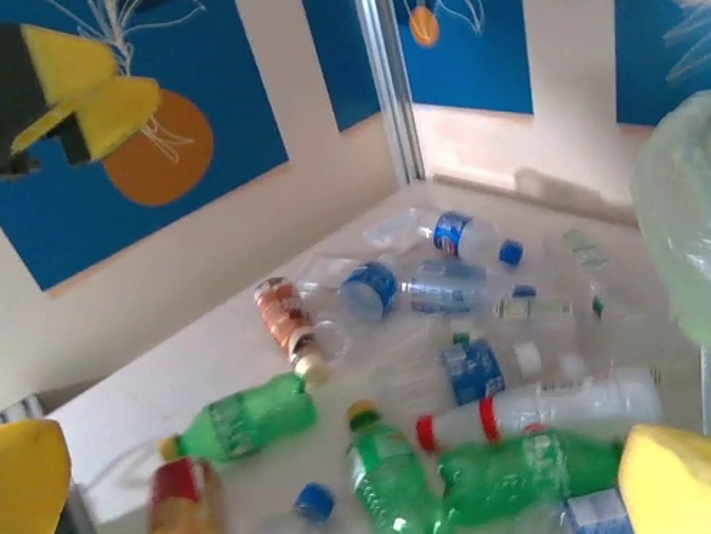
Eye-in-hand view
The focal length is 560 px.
Along the direction of approach, how far does the white bottle at (555,405) lie ahead of the tips?
1: 1321mm
2: 620mm
3: 291mm
Answer:
3
You're looking through the wrist camera. How would you move to aim straight at the green bottle at (512,464)?
1: 131mm to the left and 269mm up
2: 131mm to the right and 269mm up
3: 131mm to the left and 269mm down
4: 131mm to the right and 269mm down
Answer:
4
Camera distance of the green bottle at (512,464)?
1: 430mm
2: 199mm
3: 2005mm
4: 928mm
Answer:
1
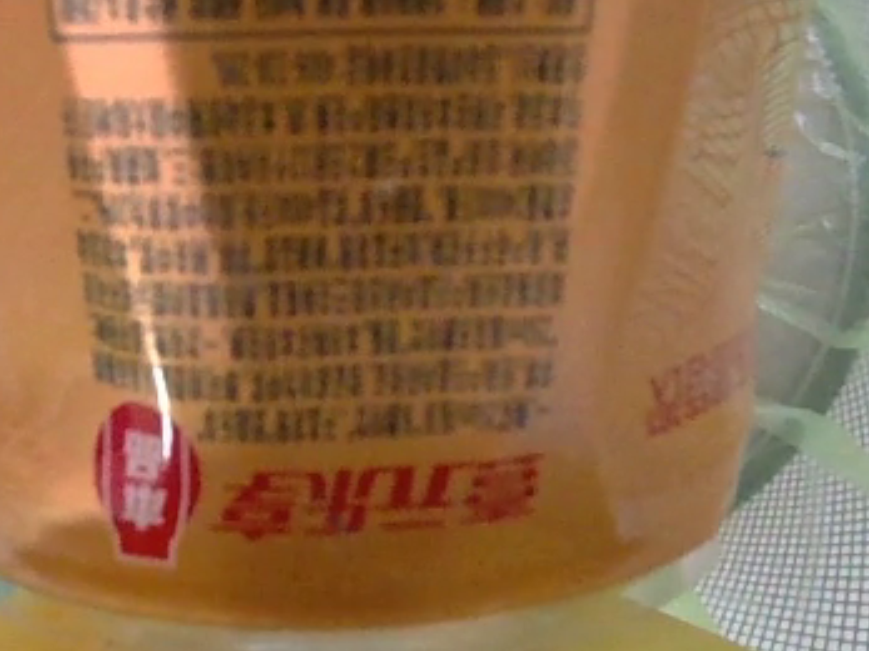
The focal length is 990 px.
You're looking through the wrist camera. How would you move to aim straight at the copper-and-red bottle at (319,166)?
1: 1mm to the left and 52mm up
2: 1mm to the left and 52mm down
Answer:
1
Camera distance of the copper-and-red bottle at (319,166)?
1: 55mm
2: 79mm
3: 27mm
4: 39mm
Answer:
1
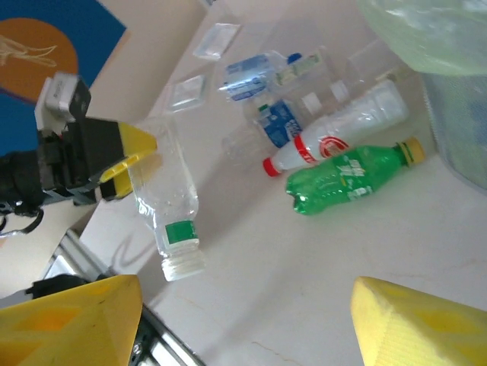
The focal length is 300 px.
Camera distance of the green bottle at (350,179)?
1: 345mm
2: 606mm
Answer:
1
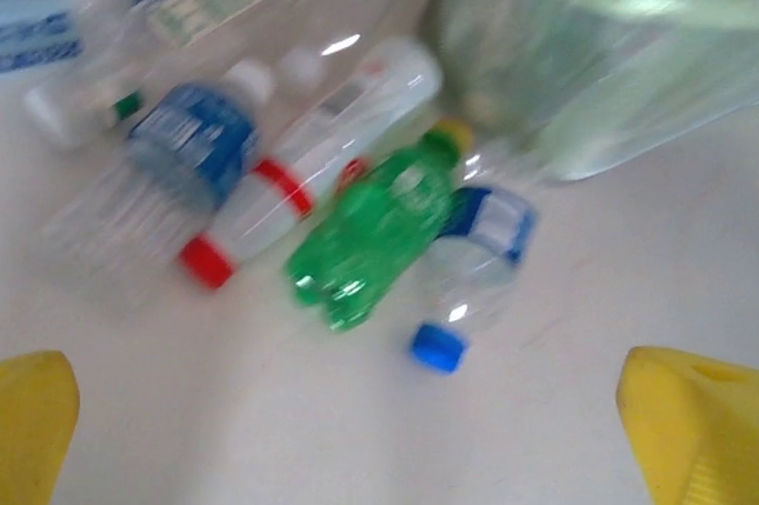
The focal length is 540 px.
Camera distance of the blue cap at (439,348)?
1: 312mm
2: 1402mm
3: 515mm
4: 850mm
Answer:
1
